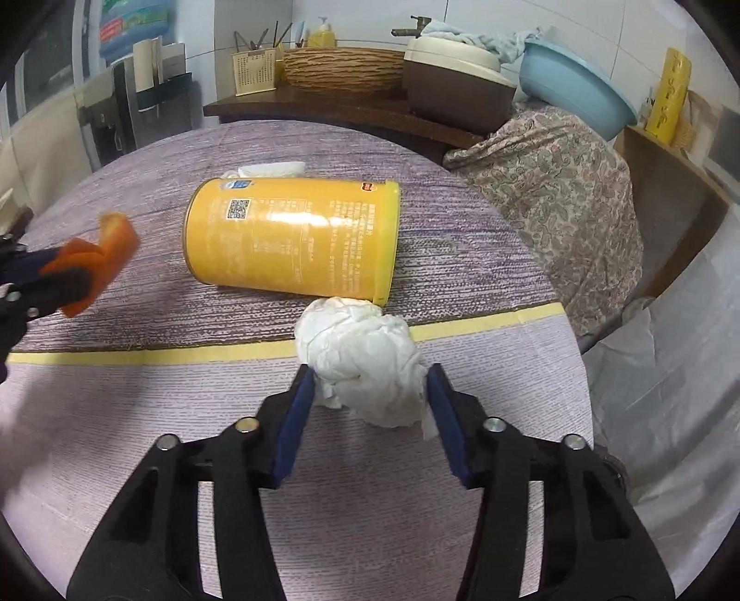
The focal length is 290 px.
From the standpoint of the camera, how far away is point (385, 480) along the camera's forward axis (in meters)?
0.111

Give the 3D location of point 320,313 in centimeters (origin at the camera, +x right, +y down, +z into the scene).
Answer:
(-2.4, 0.7, 13.3)

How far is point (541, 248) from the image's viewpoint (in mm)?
564

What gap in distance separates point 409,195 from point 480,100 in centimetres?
35.8

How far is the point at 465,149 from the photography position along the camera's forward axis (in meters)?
0.502

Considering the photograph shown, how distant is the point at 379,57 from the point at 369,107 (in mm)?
144

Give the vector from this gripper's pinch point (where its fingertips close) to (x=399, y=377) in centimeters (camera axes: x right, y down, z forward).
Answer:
(1.0, -0.5, -1.8)

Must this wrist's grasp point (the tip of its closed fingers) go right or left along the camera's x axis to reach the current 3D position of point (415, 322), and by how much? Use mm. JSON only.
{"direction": "right", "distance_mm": 25}

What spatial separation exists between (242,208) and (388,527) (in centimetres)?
16.5

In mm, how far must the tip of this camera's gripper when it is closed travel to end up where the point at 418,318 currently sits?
55

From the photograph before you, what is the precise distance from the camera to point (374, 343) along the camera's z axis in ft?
0.379

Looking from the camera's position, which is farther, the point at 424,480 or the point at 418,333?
the point at 418,333

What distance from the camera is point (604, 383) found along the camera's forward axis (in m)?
0.432

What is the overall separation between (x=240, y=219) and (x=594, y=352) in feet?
2.292

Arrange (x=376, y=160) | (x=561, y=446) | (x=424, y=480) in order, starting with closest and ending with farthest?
(x=561, y=446) → (x=424, y=480) → (x=376, y=160)

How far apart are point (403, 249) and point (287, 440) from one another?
163 mm

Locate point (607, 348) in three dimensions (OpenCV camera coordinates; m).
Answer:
(0.511, 0.108, 0.452)

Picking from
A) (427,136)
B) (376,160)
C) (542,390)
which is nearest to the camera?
(542,390)

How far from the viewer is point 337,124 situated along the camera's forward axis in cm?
56.9

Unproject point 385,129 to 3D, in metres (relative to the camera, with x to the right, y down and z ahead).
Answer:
(0.028, -0.369, 0.543)

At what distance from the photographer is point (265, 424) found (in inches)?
2.97

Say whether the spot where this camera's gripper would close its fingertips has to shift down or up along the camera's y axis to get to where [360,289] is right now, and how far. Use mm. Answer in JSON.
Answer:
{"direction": "up", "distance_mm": 41}

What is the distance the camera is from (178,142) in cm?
34.4

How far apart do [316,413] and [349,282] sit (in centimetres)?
6.6

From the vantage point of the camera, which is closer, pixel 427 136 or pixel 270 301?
pixel 270 301

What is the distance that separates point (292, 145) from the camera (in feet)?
1.057

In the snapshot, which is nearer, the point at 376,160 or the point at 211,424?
the point at 211,424
